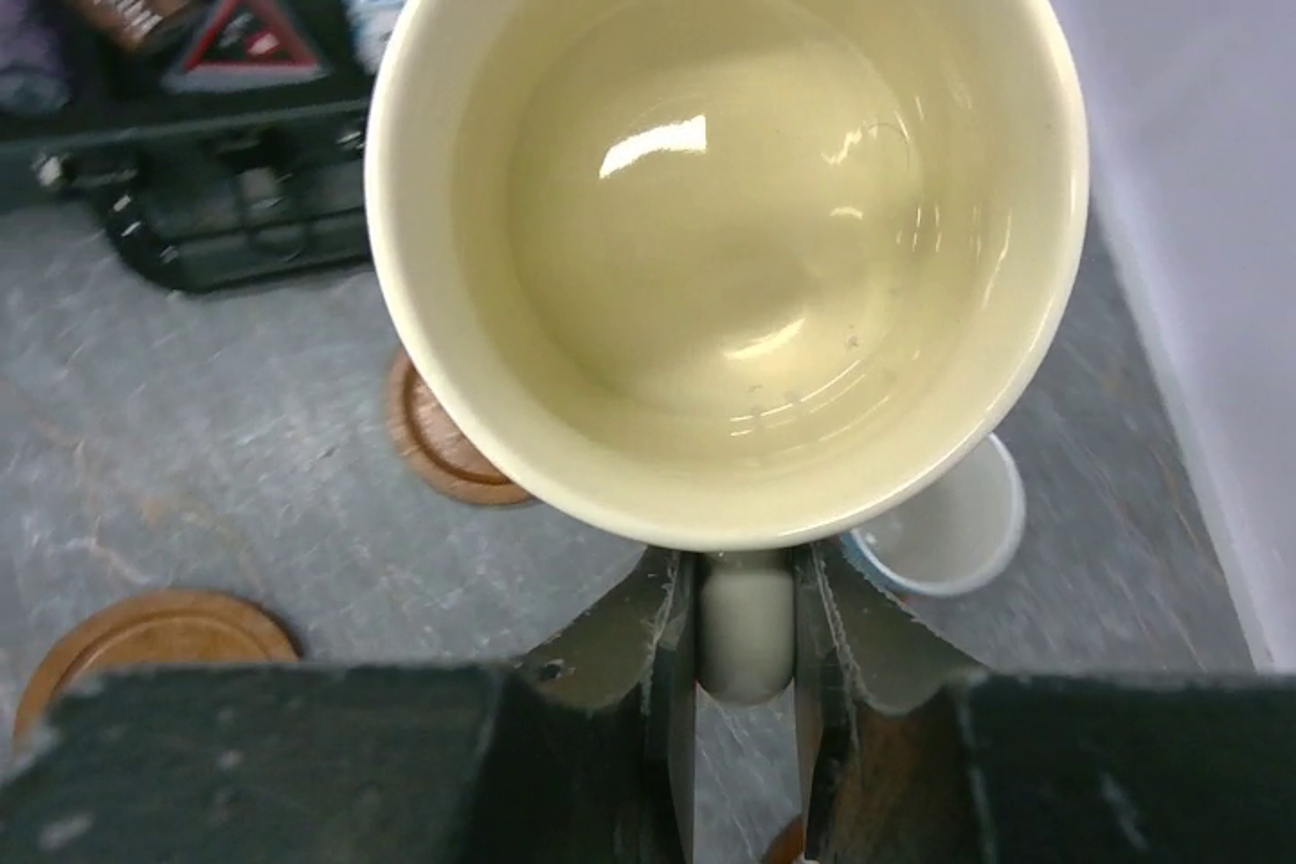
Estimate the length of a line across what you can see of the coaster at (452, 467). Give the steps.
Actual size ~ 7.8 cm
Opposite edges: (387, 386), (490, 504)
Size in pixels = sqrt((490 - 387)**2 + (504 - 386)**2) = 157 px
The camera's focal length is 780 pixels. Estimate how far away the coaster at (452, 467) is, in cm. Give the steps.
Distance = focal length * actual size / size in pixels = 780 * 7.8 / 157 = 38.8 cm
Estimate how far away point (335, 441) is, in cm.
38.6
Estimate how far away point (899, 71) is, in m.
0.116
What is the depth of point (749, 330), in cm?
13.0
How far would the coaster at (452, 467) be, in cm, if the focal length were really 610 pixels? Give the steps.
Distance = focal length * actual size / size in pixels = 610 * 7.8 / 157 = 30.3 cm
